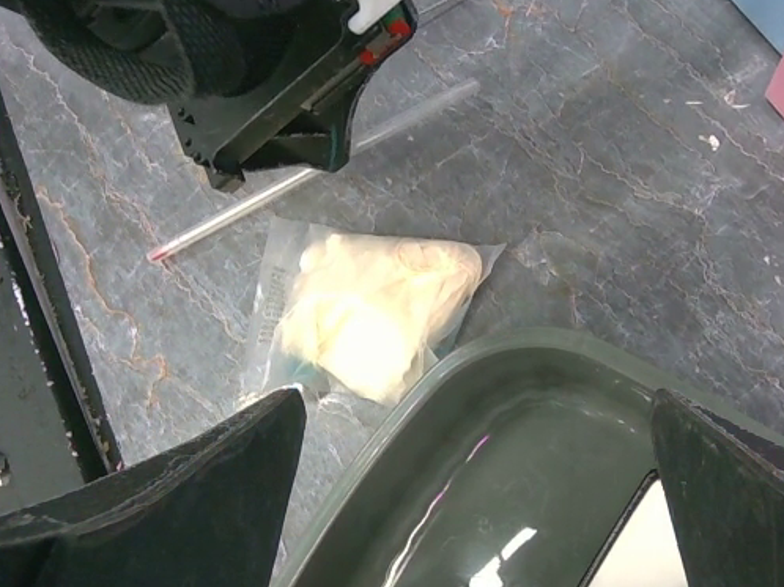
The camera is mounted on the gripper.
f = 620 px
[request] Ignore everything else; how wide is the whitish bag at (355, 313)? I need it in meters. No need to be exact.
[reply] 0.10 m
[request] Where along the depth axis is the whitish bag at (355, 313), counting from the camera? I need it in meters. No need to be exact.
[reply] 0.29 m
